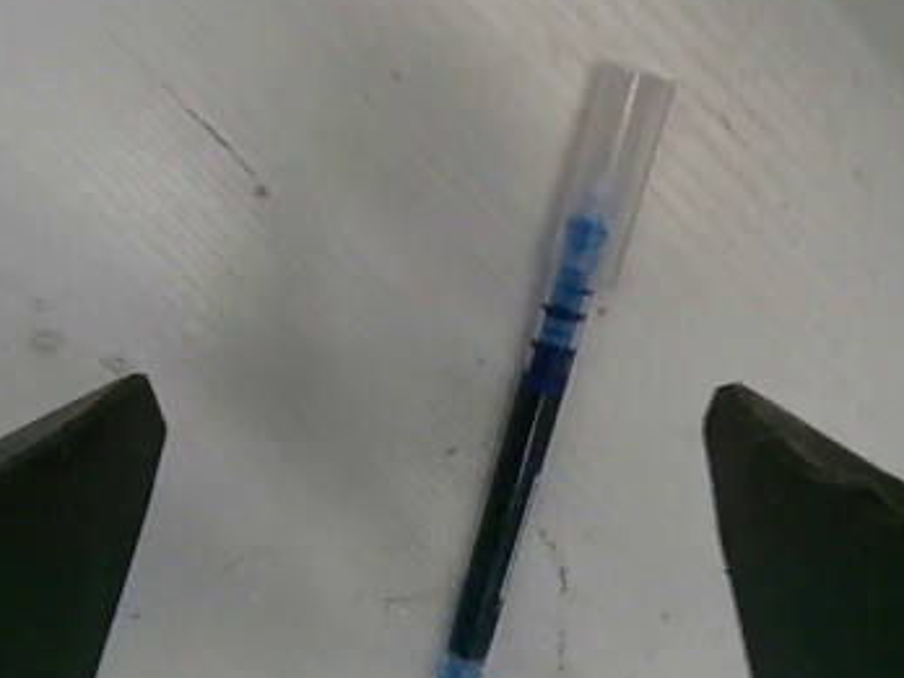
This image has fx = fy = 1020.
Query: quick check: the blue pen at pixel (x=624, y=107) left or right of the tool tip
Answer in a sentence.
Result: From the hand's current position, the blue pen at pixel (x=624, y=107) is to the right.
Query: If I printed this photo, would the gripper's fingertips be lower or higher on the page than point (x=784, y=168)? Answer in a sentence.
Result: In the photo, the gripper's fingertips appear lower than point (x=784, y=168).
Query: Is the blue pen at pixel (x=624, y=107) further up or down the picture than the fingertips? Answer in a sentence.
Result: The blue pen at pixel (x=624, y=107) is further up in the picture.
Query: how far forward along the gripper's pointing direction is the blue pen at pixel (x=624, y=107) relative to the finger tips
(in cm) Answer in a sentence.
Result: Projected onto the approach axis, the distance from the fingertips to the blue pen at pixel (x=624, y=107) comes to 7.0 cm.
